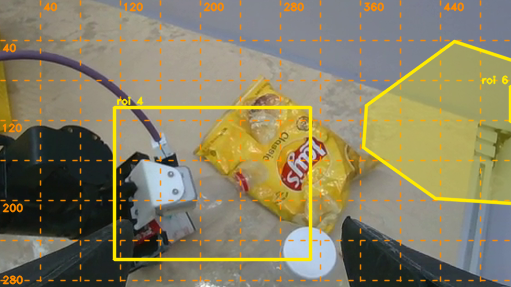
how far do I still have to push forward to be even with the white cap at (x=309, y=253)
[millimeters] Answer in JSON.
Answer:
{"value_mm": 45}
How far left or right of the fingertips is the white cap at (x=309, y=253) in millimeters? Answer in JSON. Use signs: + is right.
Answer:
{"right_mm": 52}
